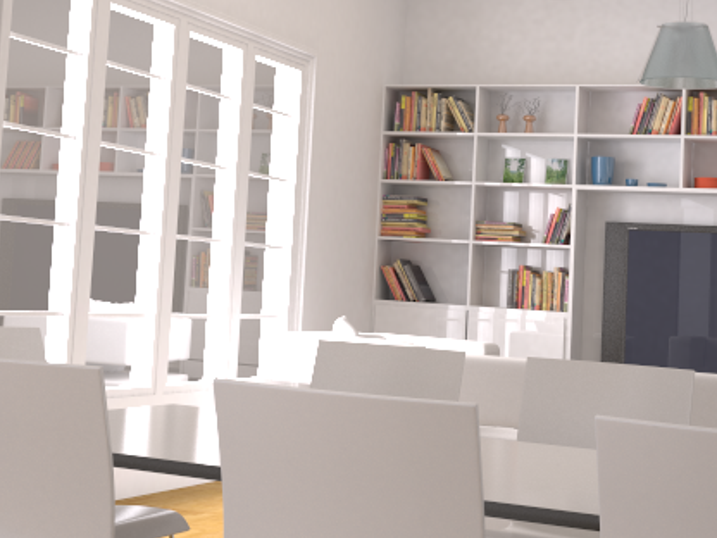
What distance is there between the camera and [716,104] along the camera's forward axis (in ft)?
31.8

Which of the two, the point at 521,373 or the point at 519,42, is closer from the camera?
the point at 521,373

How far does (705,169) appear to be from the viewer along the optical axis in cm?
995

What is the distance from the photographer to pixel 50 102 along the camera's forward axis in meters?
6.81

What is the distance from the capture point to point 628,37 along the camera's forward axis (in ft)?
33.6

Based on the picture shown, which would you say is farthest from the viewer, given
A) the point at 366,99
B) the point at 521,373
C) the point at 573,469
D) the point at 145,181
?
the point at 366,99

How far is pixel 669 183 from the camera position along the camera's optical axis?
1003cm

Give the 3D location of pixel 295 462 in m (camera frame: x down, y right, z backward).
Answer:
(0.32, -0.11, -2.62)

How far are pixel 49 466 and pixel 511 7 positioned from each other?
26.8 feet

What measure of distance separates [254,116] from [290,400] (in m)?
6.29

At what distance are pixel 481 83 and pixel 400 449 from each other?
8.27 m

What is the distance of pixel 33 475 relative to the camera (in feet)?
9.34

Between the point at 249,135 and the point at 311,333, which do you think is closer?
the point at 311,333

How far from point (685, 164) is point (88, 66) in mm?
4305

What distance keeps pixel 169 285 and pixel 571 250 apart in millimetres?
3154

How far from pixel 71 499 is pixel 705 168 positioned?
7.70 metres

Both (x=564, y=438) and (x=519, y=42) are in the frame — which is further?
(x=519, y=42)

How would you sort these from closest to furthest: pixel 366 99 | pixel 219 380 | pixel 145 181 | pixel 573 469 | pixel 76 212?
pixel 219 380 < pixel 573 469 < pixel 76 212 < pixel 145 181 < pixel 366 99

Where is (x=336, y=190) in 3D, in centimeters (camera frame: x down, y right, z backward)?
(-50, -14, -981)

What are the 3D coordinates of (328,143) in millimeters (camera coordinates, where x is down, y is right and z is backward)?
(-788, -189, -9646)

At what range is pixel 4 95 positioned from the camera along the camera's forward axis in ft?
21.0

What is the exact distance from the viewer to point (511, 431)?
6693 millimetres

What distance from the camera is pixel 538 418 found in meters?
4.50
